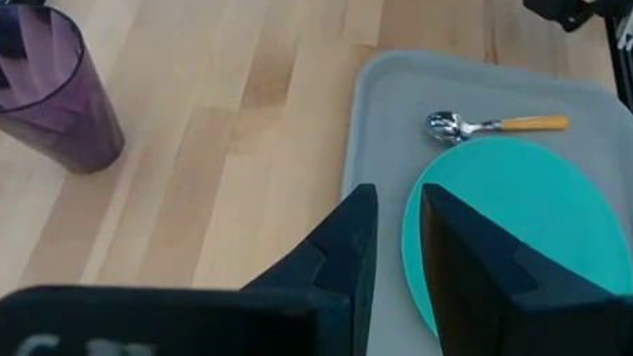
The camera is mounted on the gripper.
> The plate located at (530, 191) stays where it is. Does the purple cup need to be moved left or right to reach it?
Right
> Does the plate located at (530, 191) need to move down or up in the image so that it reaches the purple cup?
Up
> would the gripper's fingertips end up beyond the purple cup after going 17 inches forward? Return a boolean.
True
> Would the fingertips end up beyond the plate located at (530, 191) if the gripper moved forward exactly 10 inches? Return a boolean.
False
